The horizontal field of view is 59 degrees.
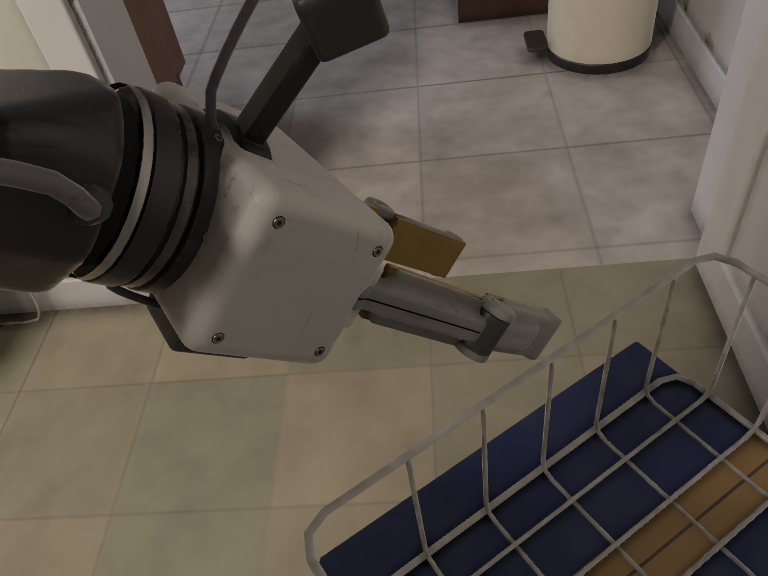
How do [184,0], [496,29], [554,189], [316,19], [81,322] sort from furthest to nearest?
[184,0], [496,29], [554,189], [81,322], [316,19]

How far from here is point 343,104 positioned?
162.9 centimetres

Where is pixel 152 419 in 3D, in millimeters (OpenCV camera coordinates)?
(-362, 206, 1056)

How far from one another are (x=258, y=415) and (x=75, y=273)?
2.785 ft

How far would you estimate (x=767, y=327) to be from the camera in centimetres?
88.5

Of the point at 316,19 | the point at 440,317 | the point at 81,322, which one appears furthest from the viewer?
the point at 81,322

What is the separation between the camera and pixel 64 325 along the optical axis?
122.5cm

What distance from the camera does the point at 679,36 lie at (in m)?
1.606

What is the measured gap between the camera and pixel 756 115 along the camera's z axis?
33.89 inches

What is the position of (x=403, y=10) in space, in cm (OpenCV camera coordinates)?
(5.6, -79.7, 194.1)

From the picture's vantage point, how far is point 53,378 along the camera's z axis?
3.742 feet

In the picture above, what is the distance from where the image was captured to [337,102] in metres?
1.639

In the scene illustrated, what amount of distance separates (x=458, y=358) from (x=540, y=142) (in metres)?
0.593

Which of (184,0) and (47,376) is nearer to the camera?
(47,376)

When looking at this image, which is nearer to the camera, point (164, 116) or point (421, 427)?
point (164, 116)

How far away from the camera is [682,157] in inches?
52.53

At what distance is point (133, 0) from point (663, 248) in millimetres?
1155

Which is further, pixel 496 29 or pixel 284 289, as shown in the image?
pixel 496 29

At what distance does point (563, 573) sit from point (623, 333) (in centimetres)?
62.0

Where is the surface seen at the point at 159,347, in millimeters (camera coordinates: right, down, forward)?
(-385, 102, 1159)

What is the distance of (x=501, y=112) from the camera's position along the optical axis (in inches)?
59.90

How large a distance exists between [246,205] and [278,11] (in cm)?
203.8

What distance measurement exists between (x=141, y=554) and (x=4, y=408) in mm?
394
